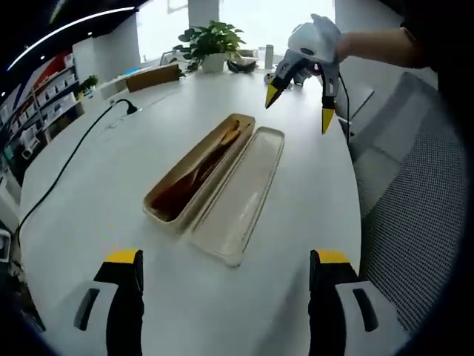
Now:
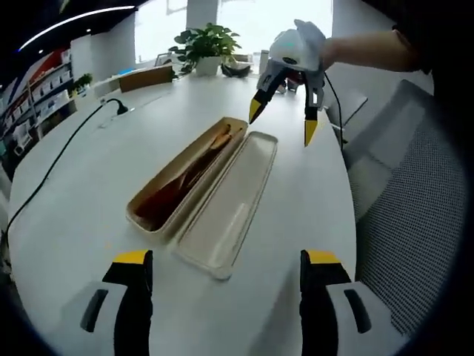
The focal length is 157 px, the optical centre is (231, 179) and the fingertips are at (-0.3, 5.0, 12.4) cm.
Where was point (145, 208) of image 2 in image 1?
[160, 200]
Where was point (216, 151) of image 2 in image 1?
[226, 147]
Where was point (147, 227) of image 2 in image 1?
[163, 218]
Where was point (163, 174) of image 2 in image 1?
[176, 169]
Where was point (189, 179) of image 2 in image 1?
[201, 173]
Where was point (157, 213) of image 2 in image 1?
[171, 206]
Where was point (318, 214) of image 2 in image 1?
[324, 207]
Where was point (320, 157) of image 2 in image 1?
[326, 152]
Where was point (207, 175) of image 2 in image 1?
[218, 169]
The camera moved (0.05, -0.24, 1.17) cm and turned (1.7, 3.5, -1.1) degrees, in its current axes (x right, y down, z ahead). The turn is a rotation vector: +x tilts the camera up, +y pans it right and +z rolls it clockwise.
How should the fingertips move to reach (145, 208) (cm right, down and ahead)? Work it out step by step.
Match in image 1: (160, 200)
Lens distortion: too large to triangulate
Depth by eye ~ 14.9 cm
Right of the camera ~ -9.3 cm
Down from the camera ~ 3.0 cm
From the fingertips = (right, down, depth) - fingertips = (-9.3, 3.0, 14.9) - (-0.3, 5.0, 12.4) = (-9.0, -2.0, 2.5) cm
Would the fingertips close on that exact spot? no
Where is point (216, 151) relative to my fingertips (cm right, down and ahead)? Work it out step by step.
Match in image 1: (226, 147)
Lens distortion: small
With the camera's turn undone = (226, 147) rotated by (-1.7, -3.5, 1.1) degrees = (217, 152)
Shift in x = 217 - 216 = 1 px, too small to triangulate
Depth by eye ~ 21.8 cm
Right of the camera = (x - centre x) * depth / focal length = (216 - 231) * 21.8 / 157 = -2.1 cm
Down from the camera = (y - centre y) * depth / focal length = (151 - 179) * 21.8 / 157 = -3.9 cm
From the fingertips = (right, down, depth) - fingertips = (-2.1, -3.9, 21.8) - (-0.3, 5.0, 12.4) = (-1.8, -8.9, 9.4) cm
Would the fingertips close on that exact spot? no
